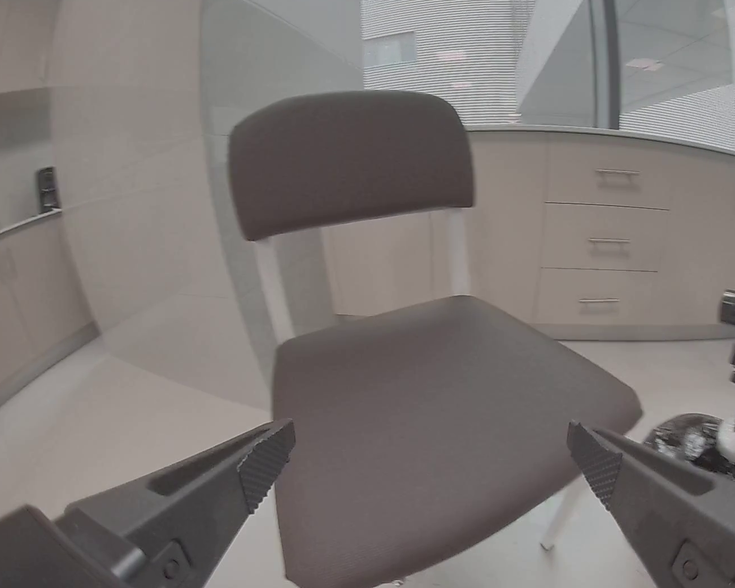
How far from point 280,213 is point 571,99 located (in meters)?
1.479

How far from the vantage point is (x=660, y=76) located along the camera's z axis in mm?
683

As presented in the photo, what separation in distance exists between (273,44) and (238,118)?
0.293 m

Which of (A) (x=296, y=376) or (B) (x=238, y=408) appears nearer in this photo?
(A) (x=296, y=376)

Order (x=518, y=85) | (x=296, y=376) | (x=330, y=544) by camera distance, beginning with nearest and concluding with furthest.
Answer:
1. (x=330, y=544)
2. (x=296, y=376)
3. (x=518, y=85)

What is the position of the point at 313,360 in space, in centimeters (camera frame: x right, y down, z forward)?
(-7.5, 9.0, 40.3)

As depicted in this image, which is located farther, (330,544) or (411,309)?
(411,309)

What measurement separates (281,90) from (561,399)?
39.94 inches

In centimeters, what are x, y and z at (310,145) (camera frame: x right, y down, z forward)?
(-8.7, -20.9, 39.2)

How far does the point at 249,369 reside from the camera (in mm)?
842

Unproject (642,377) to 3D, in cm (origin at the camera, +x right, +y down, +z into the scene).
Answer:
(92.9, 30.7, 71.2)

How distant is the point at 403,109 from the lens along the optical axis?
40.8 centimetres

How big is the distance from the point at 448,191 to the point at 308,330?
0.769m

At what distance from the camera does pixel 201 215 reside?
67.1 cm

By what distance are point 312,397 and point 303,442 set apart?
0.066 metres

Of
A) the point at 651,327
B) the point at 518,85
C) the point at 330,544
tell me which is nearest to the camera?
the point at 330,544

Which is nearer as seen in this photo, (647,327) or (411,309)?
(411,309)

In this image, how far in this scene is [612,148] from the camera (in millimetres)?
622

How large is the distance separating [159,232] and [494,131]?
102.9 centimetres

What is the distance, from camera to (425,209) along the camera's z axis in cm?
47.6

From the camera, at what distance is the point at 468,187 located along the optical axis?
47.3 cm

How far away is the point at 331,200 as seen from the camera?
0.419 m

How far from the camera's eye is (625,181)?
64.3 cm
